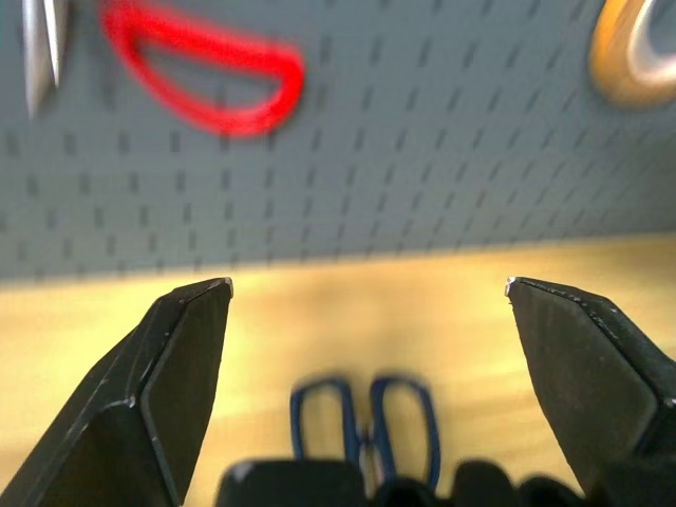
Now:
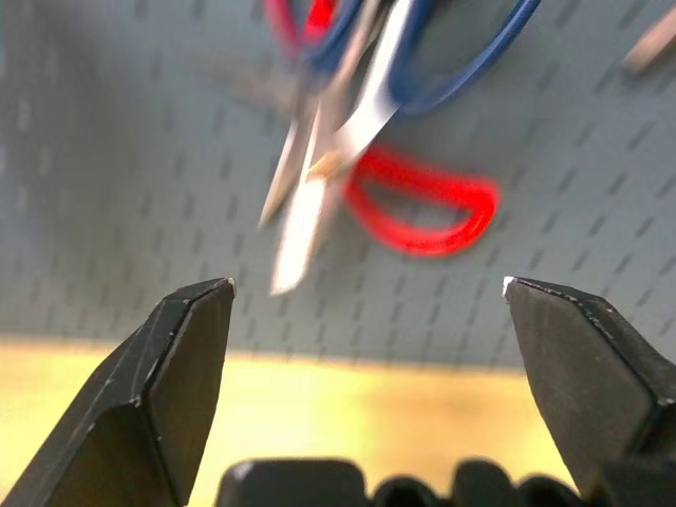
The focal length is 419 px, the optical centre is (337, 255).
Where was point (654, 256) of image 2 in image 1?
[464, 127]
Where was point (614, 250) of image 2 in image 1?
[429, 123]
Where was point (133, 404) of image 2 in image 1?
on the gripper
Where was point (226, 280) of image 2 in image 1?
on the gripper
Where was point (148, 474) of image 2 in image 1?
on the gripper
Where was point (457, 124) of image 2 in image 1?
out of view
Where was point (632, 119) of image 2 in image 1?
out of view
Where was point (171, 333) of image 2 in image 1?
on the gripper
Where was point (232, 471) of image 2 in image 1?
on the gripper
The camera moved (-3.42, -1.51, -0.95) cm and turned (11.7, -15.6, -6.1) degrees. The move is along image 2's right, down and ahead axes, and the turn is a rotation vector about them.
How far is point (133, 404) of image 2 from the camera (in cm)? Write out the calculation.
In image 1: it moves with the camera, so can't triangulate
Estimated depth ~ 6.0 cm
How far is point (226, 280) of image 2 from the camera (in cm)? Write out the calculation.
In image 1: it moves with the camera, so can't triangulate
Estimated depth ~ 10.6 cm
